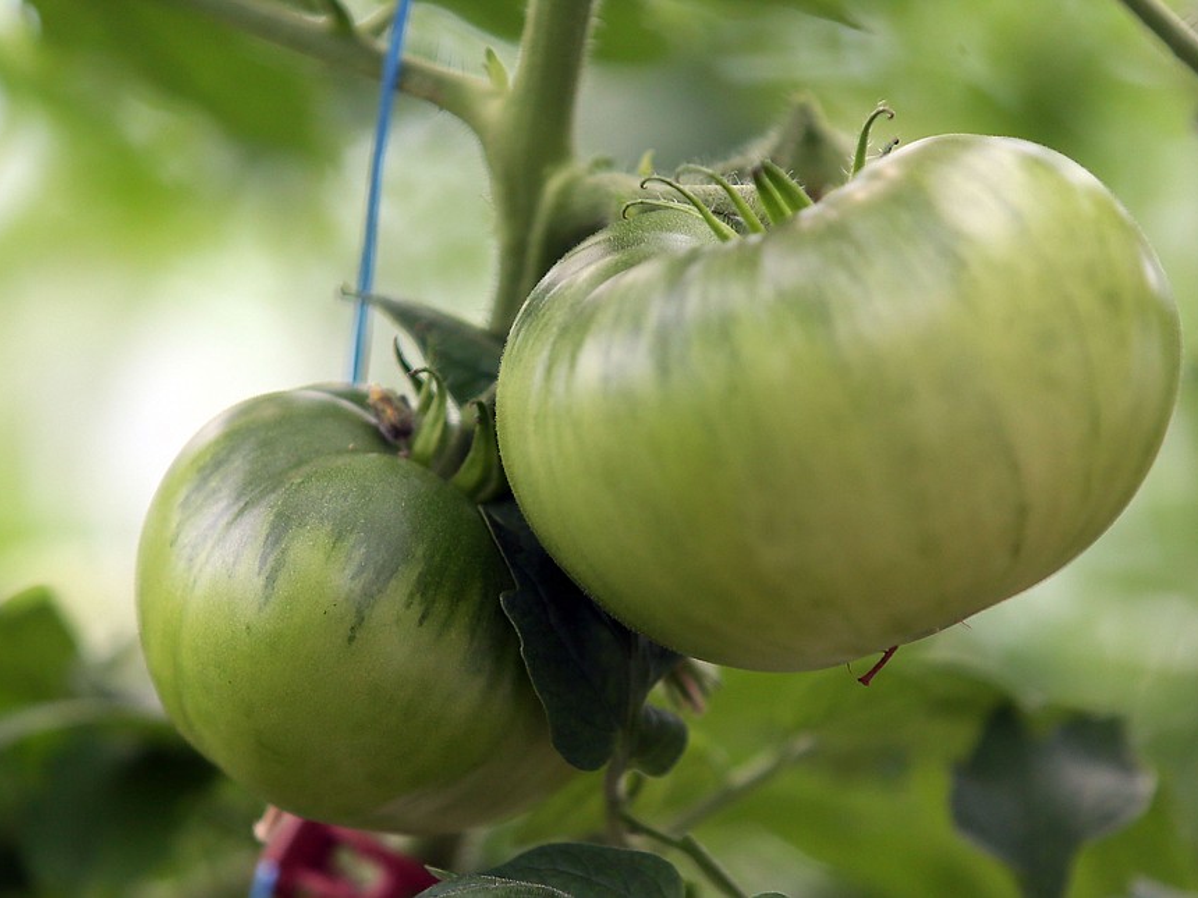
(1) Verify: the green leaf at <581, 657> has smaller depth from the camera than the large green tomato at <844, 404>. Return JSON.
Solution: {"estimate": false}
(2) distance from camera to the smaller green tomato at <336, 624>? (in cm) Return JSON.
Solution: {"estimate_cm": 32.7}
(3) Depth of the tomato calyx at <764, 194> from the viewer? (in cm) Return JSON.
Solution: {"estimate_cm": 30.5}
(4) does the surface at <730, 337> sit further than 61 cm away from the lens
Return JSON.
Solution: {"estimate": false}
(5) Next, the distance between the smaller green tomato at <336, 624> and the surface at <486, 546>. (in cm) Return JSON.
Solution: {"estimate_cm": 3.0}
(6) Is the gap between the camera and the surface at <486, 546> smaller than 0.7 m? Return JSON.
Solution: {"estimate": true}
